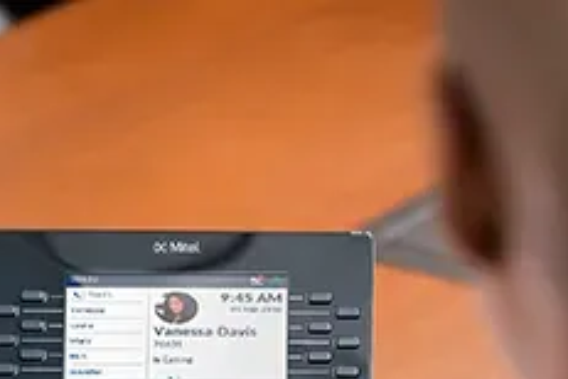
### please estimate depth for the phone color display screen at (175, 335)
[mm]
1442 mm

